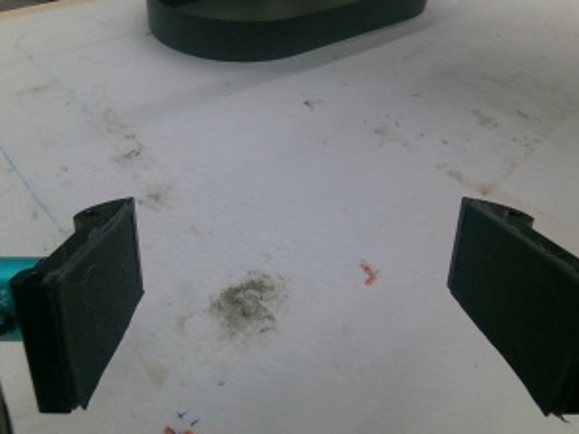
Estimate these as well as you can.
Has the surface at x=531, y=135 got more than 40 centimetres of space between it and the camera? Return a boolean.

false

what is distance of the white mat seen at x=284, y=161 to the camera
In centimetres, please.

23.5 centimetres

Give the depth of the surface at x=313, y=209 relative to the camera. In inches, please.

8.3 inches

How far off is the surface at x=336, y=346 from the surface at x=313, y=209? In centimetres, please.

7.4 centimetres

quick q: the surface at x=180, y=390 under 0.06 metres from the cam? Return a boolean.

false

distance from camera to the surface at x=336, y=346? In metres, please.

0.159 metres

